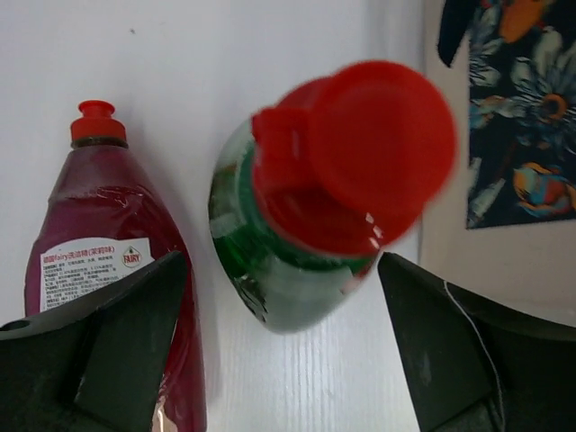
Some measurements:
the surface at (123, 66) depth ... 24.1 centimeters.
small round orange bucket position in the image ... No small round orange bucket in view.
